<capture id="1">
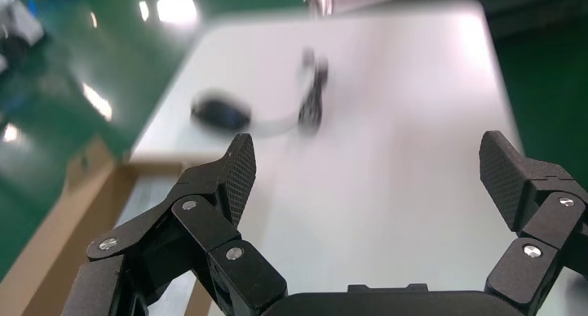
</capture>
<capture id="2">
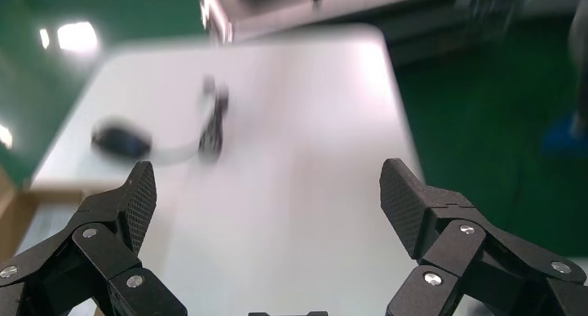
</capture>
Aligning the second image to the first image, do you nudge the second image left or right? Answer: Right.
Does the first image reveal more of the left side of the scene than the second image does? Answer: Yes.
